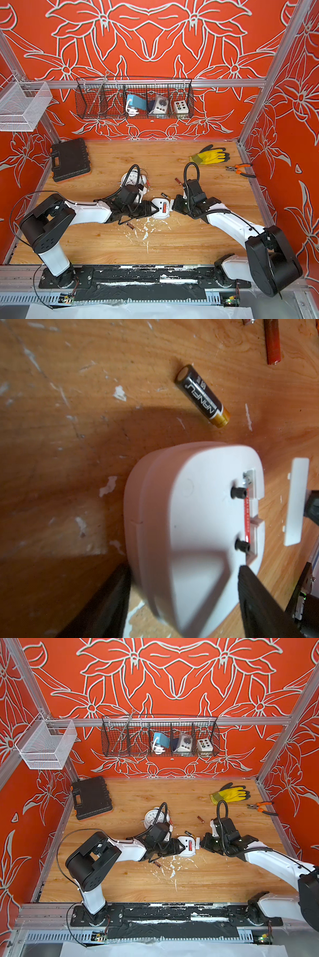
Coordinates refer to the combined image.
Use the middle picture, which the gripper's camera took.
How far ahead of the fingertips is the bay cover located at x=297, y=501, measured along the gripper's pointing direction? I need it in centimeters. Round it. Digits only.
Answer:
5
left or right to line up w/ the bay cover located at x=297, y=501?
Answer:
right
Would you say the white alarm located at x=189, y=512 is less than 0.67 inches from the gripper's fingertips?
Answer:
no
